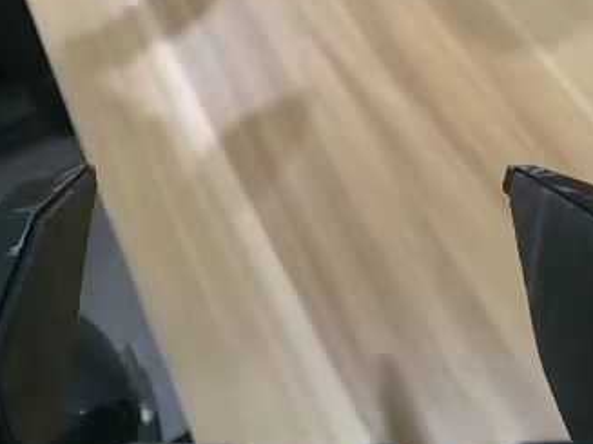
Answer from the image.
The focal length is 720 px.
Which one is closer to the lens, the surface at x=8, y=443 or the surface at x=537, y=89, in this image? surface at x=8, y=443
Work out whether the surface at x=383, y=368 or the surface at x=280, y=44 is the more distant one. surface at x=280, y=44
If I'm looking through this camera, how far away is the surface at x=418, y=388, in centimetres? 24.9
